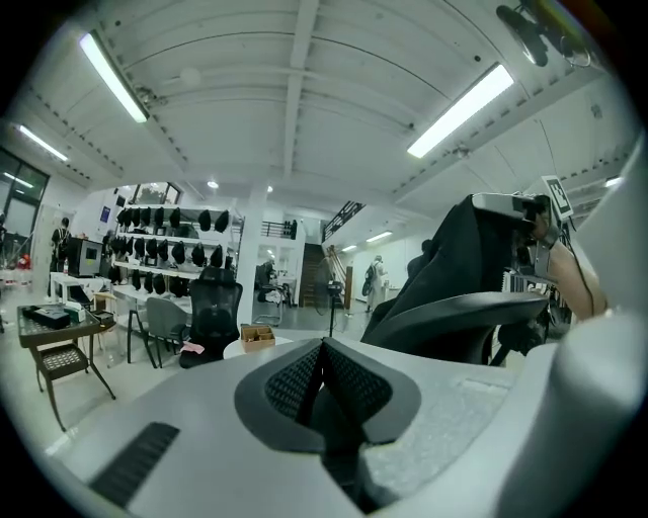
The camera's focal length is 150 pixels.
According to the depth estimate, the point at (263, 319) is 2.70 m from the camera.
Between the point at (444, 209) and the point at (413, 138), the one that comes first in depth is the point at (413, 138).
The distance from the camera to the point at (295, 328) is 2.50 m.
